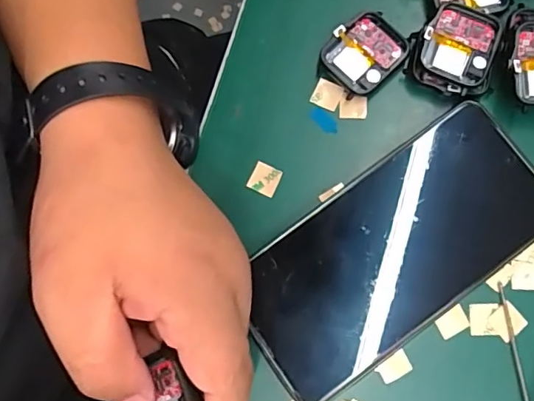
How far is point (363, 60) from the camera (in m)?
0.281
